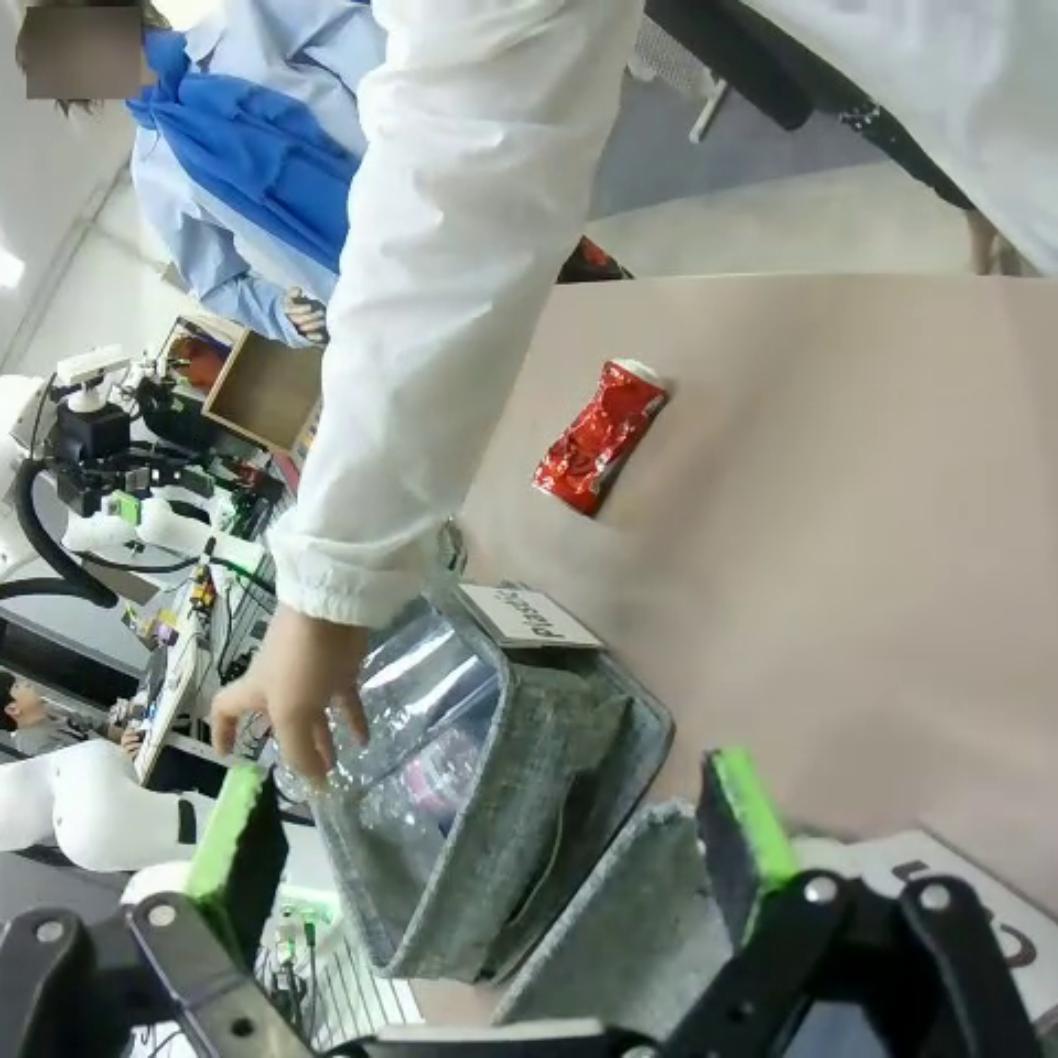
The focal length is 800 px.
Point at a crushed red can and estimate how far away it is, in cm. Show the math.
Position in the image: (578, 468)
Edge pixels: (561, 498), (645, 366)
Size in pixels = sqrt((645 - 561)^2 + (498 - 366)^2) = 156 px
Real size: about 12.1 cm
Distance = focal length * real size / size in pixels = 800 * 12.1 / 156 = 62.1 cm
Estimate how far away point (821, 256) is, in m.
1.761
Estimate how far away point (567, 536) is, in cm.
63.9
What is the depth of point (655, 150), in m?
2.902
